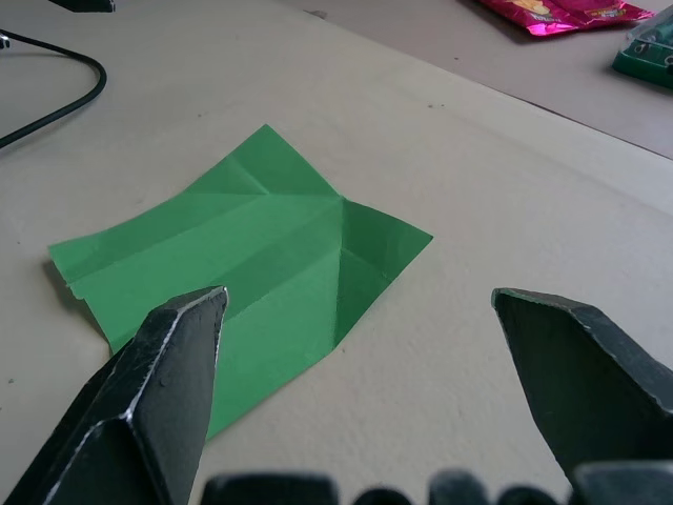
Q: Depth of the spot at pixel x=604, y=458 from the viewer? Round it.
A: The distance from the camera to the spot at pixel x=604, y=458 comes out to 7 cm.
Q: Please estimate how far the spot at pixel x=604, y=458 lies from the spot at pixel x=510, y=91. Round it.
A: The straight-line distance between the spot at pixel x=604, y=458 and the spot at pixel x=510, y=91 is 27 cm.
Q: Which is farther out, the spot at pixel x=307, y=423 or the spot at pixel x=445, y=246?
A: Between the spot at pixel x=307, y=423 and the spot at pixel x=445, y=246, the more distant from the lens is the spot at pixel x=445, y=246.
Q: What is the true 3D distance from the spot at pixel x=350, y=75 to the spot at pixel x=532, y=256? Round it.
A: The spot at pixel x=532, y=256 lies at a distance from the spot at pixel x=350, y=75 of about 20 cm.
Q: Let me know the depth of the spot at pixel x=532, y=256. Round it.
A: The distance between the lens and the spot at pixel x=532, y=256 is 19 cm.
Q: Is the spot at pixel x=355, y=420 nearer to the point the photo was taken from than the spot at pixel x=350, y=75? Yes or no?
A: Yes.
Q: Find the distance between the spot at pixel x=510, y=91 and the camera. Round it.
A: The depth of the spot at pixel x=510, y=91 is 28 cm.
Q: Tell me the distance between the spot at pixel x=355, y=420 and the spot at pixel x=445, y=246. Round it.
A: The spot at pixel x=445, y=246 lies at a distance from the spot at pixel x=355, y=420 of about 9 cm.
